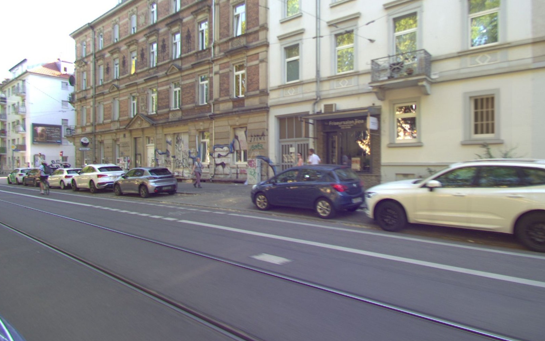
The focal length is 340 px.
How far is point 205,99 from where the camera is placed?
917 inches

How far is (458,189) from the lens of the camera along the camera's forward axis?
7.12 m

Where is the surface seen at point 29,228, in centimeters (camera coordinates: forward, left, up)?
(828, 587, -137)

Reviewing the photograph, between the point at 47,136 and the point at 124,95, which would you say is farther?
the point at 47,136

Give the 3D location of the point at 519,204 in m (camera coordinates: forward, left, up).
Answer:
(6.41, -4.65, -0.62)

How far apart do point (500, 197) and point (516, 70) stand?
25.5 ft

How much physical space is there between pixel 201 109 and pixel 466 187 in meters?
18.9

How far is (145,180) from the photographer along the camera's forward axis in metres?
16.1

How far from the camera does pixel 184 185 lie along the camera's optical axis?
22800 millimetres

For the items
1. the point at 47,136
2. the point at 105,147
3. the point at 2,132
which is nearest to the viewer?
the point at 105,147

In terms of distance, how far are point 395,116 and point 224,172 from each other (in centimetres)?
1094

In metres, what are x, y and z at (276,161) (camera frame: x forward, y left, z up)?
(18.89, -0.23, 0.52)

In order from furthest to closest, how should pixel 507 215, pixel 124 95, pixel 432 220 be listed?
pixel 124 95 → pixel 432 220 → pixel 507 215

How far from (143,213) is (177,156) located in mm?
14860

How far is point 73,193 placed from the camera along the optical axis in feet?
69.8

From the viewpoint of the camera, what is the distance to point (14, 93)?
53409 mm

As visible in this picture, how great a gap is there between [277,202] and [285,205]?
0.90 feet

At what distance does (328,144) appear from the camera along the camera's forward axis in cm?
1727

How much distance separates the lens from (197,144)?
77.5 feet

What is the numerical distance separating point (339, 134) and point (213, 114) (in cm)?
931

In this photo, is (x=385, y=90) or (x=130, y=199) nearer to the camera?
(x=385, y=90)

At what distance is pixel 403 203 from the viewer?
25.6 feet

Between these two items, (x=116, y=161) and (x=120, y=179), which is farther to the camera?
(x=116, y=161)
